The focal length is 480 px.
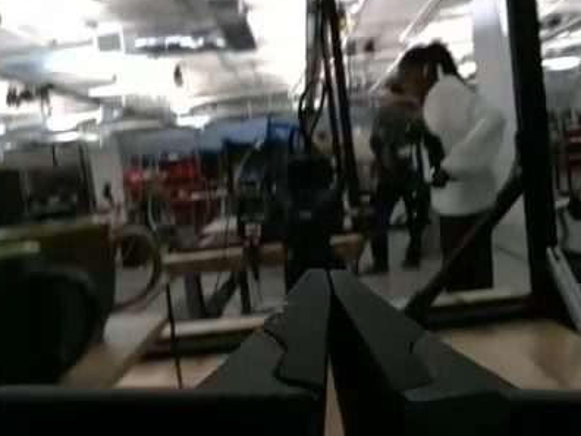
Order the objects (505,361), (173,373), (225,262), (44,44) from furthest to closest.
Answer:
(44,44) → (225,262) → (173,373) → (505,361)

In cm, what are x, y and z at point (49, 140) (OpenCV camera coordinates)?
(-256.8, -82.8, 502.0)

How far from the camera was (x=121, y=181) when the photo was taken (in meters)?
5.07

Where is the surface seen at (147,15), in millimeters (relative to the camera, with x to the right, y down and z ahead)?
(-1433, -2029, 4711)

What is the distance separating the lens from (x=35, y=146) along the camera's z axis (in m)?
5.06

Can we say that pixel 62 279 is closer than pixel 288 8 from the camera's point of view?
Yes

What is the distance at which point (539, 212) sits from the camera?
0.74 meters

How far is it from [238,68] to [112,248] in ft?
15.85

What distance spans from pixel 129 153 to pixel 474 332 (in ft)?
15.86

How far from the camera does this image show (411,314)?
79.8 cm

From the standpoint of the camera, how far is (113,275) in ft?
1.45

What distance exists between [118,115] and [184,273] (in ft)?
11.90

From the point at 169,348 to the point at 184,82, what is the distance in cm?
457.6

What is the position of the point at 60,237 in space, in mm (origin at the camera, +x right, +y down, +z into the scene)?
(-195, 16, 402)

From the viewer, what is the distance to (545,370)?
1.966ft

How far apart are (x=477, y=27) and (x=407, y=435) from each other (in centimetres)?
506.9

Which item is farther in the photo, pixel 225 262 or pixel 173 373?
pixel 225 262

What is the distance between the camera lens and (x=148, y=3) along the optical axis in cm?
456.2

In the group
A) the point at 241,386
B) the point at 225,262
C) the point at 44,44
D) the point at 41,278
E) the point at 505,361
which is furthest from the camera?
the point at 44,44

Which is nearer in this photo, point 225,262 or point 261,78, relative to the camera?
point 225,262

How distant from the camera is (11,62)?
15.933 ft

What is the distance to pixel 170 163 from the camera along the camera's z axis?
16.556 feet

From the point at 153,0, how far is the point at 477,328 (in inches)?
185.26
